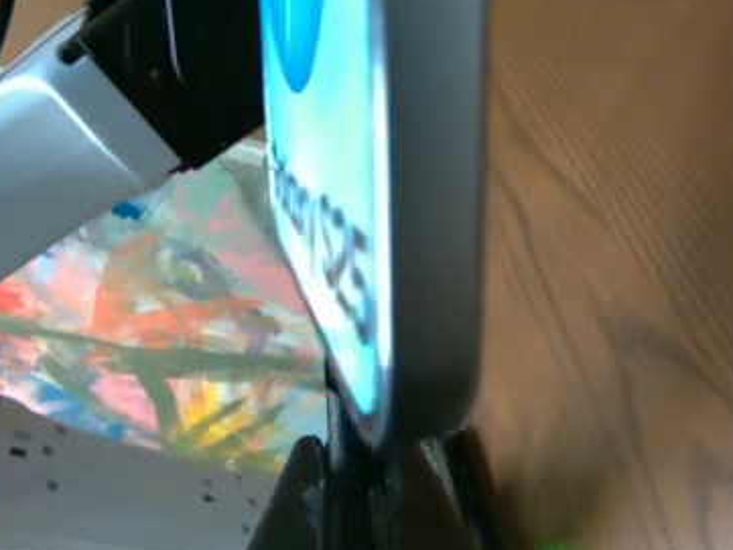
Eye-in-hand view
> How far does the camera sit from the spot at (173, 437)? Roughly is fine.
51 inches
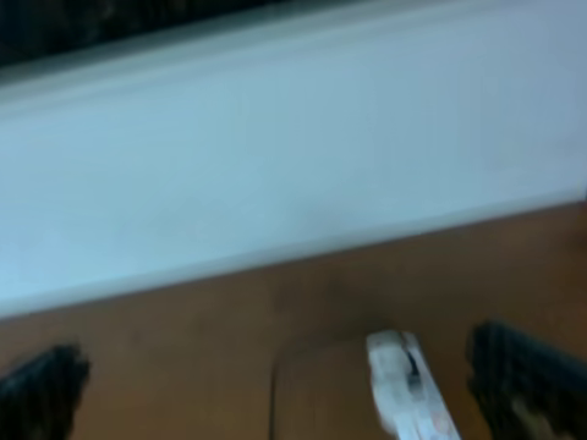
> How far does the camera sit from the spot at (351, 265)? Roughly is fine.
26 inches
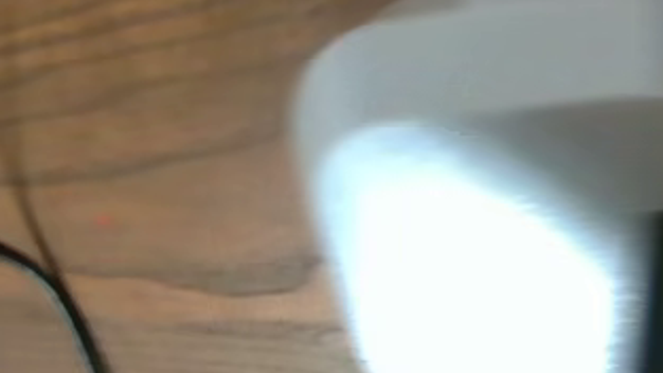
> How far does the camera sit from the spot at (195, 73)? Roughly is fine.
6 inches
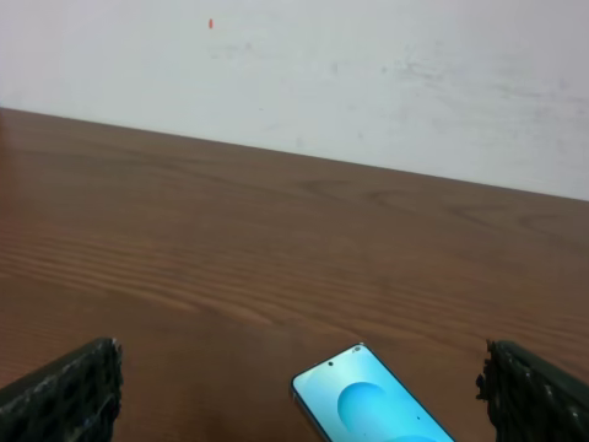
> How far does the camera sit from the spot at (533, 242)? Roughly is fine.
19 inches
